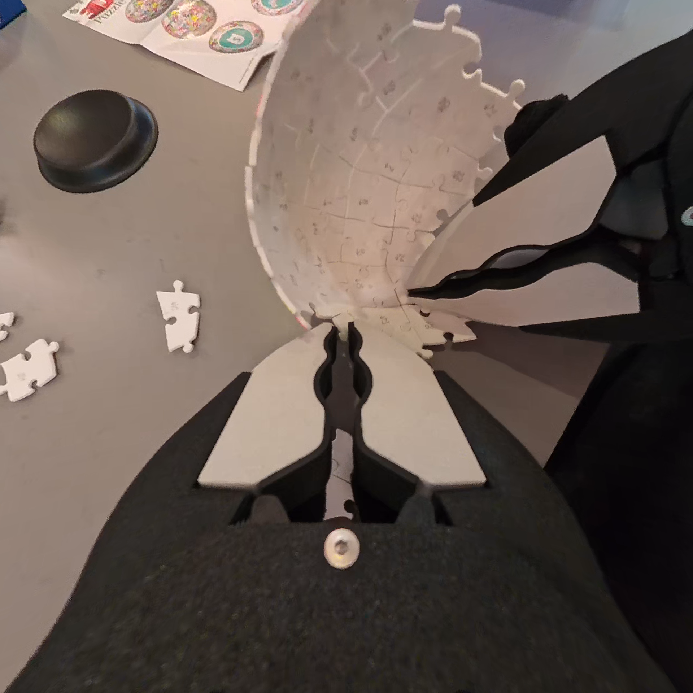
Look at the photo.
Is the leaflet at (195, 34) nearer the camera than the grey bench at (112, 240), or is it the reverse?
grey bench
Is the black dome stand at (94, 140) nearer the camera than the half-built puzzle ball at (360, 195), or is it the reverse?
half-built puzzle ball
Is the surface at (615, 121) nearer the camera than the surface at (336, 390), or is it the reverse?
surface at (615, 121)
